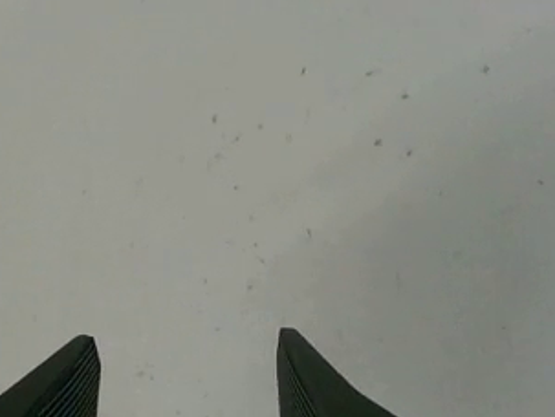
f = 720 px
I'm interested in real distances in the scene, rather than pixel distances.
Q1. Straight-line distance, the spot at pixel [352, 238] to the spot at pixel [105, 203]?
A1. Estimated: 6.4 inches.

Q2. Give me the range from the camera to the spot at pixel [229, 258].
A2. 12.2 inches from the camera.

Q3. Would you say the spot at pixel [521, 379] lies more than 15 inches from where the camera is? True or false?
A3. False.

